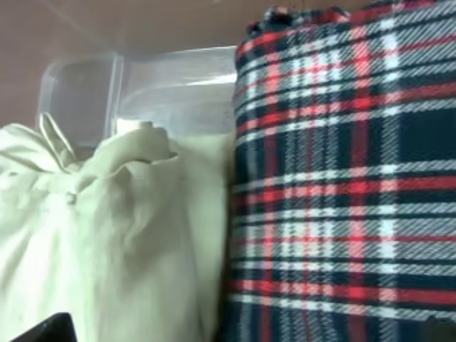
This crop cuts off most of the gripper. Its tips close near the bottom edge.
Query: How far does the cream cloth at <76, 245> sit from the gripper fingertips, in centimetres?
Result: About 11.6 cm
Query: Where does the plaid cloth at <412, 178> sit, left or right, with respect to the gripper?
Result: Right
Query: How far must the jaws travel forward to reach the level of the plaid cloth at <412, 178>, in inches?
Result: About 2.8 in
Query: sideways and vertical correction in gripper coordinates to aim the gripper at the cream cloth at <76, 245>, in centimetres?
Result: Left by 7.7 cm, down by 3.1 cm
